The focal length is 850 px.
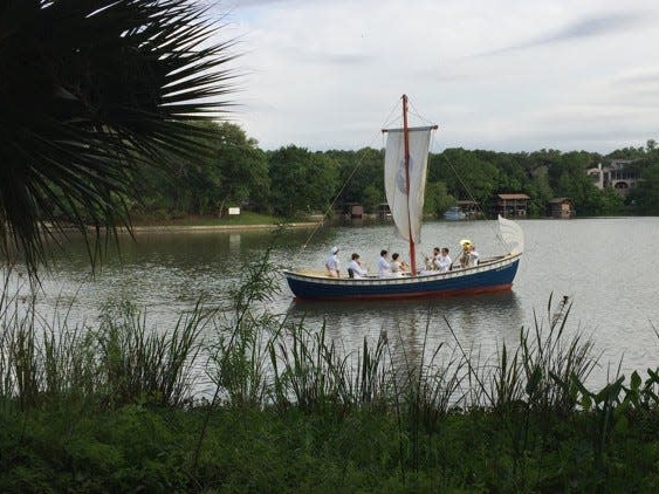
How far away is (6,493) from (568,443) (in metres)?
2.88

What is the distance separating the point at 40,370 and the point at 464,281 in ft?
65.1

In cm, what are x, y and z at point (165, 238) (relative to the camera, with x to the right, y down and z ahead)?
(-1217, -65, 6396)

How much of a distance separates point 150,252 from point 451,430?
1694 inches

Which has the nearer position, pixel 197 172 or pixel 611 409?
pixel 611 409

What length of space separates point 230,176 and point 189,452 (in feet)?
246

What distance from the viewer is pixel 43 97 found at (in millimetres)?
4676

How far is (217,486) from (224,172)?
73102mm

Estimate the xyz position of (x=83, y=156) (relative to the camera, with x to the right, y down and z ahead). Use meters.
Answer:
(-1.35, -0.50, 4.77)

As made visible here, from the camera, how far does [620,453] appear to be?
14.8ft

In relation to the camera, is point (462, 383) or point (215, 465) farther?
point (462, 383)

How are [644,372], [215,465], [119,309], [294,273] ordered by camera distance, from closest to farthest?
[215,465], [119,309], [644,372], [294,273]

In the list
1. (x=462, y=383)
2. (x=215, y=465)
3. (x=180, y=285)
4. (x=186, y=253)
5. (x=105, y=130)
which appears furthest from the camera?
(x=186, y=253)

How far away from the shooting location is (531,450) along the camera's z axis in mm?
4566

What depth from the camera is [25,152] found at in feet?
14.6

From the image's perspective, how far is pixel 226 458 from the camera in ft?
14.3

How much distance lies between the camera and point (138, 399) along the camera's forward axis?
588 centimetres

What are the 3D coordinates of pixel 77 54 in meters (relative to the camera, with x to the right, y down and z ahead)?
(-1.32, -1.01, 4.52)

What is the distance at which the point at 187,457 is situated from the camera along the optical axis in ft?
14.0

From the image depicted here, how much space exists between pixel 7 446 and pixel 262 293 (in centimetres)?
166

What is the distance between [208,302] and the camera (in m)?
24.0

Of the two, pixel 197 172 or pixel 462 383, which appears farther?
pixel 462 383

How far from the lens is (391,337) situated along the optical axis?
17.9m
